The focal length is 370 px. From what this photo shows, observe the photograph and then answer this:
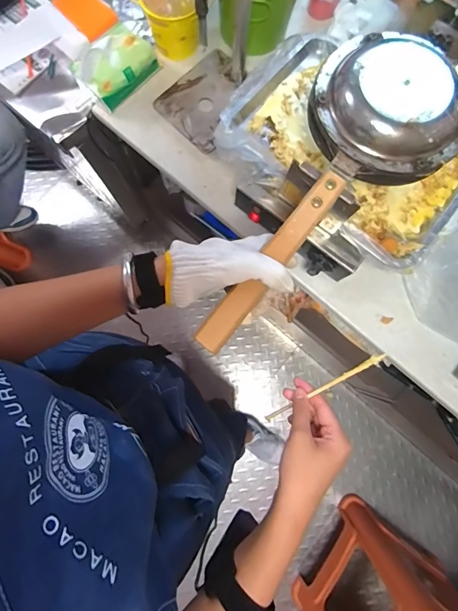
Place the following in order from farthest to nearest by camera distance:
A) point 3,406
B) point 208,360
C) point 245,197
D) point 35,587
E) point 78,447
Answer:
point 208,360, point 245,197, point 78,447, point 3,406, point 35,587

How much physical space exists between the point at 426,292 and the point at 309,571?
1095mm

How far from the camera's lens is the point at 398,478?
1.403 metres

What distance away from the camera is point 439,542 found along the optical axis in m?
1.416

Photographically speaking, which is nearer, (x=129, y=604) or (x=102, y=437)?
(x=129, y=604)

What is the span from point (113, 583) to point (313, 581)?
1.250 m

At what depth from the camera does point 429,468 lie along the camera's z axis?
1371 millimetres

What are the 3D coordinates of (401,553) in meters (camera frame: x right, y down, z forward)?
(0.480, 0.675, 1.152)

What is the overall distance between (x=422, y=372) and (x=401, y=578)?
71.3cm

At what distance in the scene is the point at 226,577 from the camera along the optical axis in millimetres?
376

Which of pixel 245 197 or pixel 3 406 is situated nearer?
pixel 3 406

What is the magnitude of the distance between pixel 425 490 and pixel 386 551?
0.318m

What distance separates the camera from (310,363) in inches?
54.70

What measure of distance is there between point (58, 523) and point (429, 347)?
58.7 cm

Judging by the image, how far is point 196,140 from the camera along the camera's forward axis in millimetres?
636

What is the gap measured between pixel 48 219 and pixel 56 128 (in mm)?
825

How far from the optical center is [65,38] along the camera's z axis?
1.929 feet

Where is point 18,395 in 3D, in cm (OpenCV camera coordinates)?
(-14.7, 6.0, 26.3)

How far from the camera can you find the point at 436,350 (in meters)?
0.635

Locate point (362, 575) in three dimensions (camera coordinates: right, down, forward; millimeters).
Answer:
(420, 835, 1313)

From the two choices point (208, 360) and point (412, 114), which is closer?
point (412, 114)

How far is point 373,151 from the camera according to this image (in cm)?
41.5

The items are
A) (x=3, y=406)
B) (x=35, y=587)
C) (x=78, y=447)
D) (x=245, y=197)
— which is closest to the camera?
(x=35, y=587)
